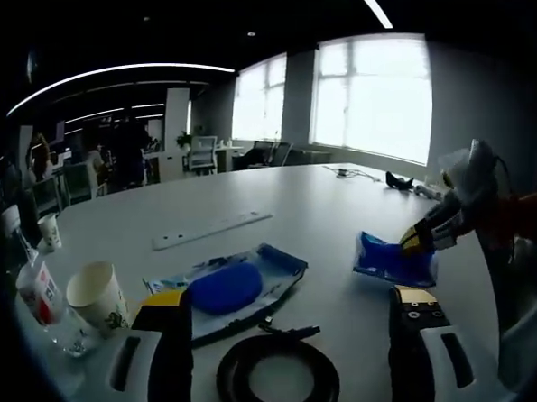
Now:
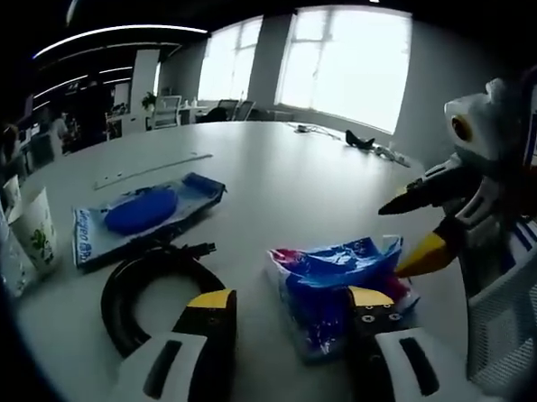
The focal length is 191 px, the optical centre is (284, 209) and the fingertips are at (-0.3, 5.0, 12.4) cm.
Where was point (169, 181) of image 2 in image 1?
[244, 252]
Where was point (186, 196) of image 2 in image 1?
[268, 272]
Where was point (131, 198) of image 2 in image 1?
[207, 271]
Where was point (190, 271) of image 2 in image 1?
[297, 351]
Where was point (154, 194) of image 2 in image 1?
[234, 269]
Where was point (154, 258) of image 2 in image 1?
[262, 341]
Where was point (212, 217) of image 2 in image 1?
[297, 292]
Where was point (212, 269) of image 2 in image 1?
[319, 348]
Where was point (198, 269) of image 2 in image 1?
[305, 349]
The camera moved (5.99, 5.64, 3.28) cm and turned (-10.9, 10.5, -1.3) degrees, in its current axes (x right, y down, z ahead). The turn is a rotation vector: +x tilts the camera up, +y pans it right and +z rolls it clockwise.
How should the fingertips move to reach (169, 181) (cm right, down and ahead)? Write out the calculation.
Match in image 1: (244, 252)
Lens distortion: too large to triangulate
Depth ≈ 26.6 cm
Right of the camera ≈ -18.6 cm
Down from the camera ≈ -4.6 cm
Offset = (right, down, depth) - fingertips = (-18.6, -4.6, 26.6) - (-0.3, 5.0, 12.4) = (-18.3, -9.6, 14.2) cm
If I closed now, would that point be between the fingertips? no
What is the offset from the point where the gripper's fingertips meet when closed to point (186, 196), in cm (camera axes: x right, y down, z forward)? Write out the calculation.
Match in image 1: (268, 272)
Lens distortion: too large to triangulate
Depth ≈ 23.8 cm
Right of the camera ≈ -13.5 cm
Down from the camera ≈ -1.8 cm
Offset = (right, down, depth) - fingertips = (-13.5, -1.8, 23.8) - (-0.3, 5.0, 12.4) = (-13.2, -6.8, 11.4) cm
If I closed now, would that point be between the fingertips? no
